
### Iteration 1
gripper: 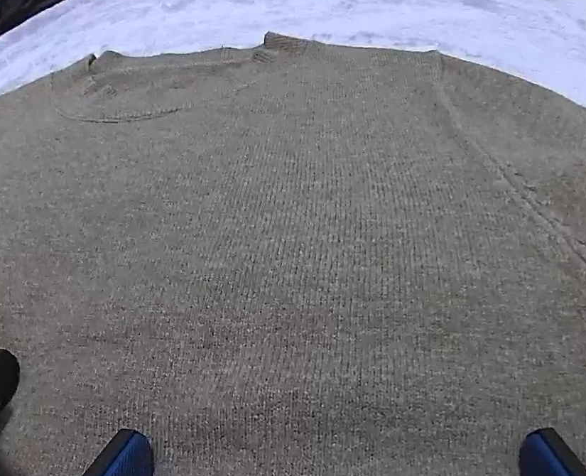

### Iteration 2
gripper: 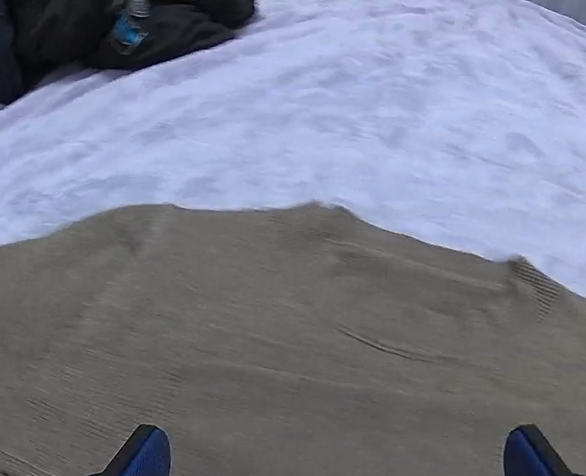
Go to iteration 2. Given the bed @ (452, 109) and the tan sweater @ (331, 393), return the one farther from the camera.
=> I think the bed.
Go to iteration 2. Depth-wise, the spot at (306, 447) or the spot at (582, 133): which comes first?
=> I'd say the spot at (306, 447).
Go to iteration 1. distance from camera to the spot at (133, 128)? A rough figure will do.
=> That's 8 inches.
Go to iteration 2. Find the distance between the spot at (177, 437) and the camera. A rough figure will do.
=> The spot at (177, 437) sits about 7 inches away.
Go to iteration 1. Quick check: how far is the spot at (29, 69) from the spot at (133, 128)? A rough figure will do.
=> About 8 inches apart.
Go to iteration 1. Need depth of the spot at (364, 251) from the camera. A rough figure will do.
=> That's 5 inches.
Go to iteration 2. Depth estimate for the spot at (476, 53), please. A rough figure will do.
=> Its depth is about 22 inches.
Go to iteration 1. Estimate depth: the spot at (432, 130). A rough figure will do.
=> I'd say 7 inches.
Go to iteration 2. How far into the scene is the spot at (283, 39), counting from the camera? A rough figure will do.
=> The spot at (283, 39) sits about 23 inches away.
